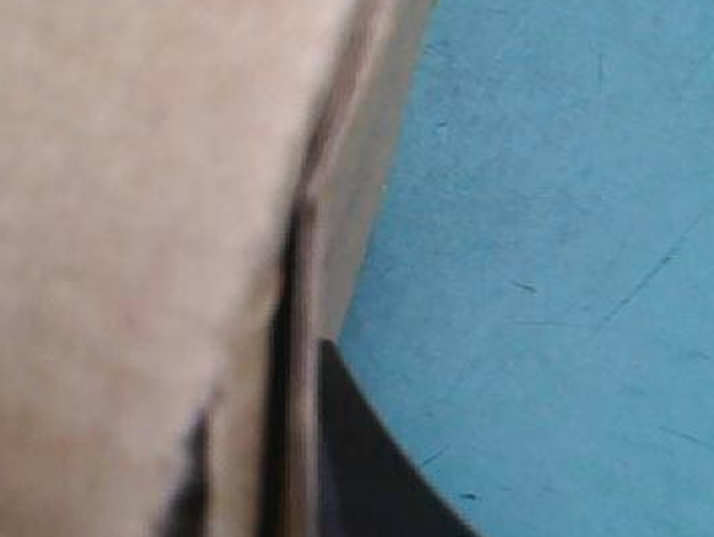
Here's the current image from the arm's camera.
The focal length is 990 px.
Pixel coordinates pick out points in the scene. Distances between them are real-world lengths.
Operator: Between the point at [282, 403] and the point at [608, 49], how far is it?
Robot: 21.0 cm
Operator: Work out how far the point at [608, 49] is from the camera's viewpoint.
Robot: 28.4 cm
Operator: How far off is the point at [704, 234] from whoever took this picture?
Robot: 27.9 cm
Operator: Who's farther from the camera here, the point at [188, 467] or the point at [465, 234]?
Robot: the point at [465, 234]
